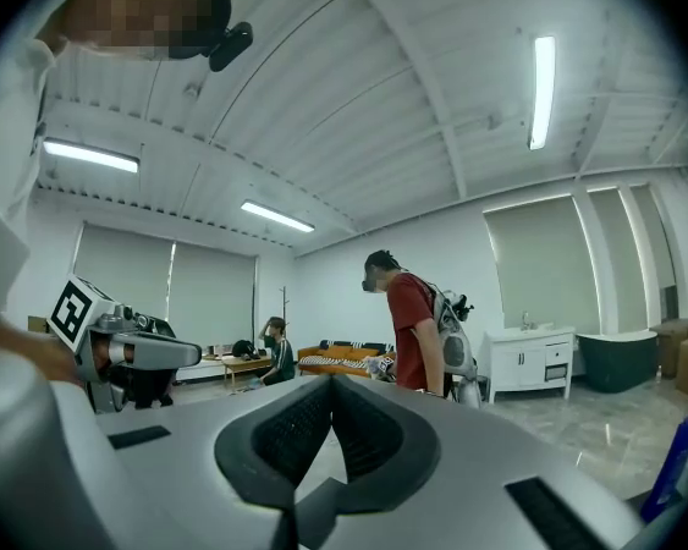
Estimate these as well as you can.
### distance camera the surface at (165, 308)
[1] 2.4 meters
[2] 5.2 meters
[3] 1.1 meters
1

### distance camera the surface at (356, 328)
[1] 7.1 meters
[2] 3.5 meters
2

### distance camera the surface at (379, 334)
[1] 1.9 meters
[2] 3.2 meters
2

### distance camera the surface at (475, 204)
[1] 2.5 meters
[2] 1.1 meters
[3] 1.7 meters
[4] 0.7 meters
1

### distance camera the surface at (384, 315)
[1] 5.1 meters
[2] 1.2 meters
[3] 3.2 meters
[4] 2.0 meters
3

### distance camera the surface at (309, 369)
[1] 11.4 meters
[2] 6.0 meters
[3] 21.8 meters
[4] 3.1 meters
4

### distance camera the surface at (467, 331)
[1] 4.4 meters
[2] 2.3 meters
2

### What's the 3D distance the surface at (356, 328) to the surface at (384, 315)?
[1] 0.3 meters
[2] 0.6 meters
2

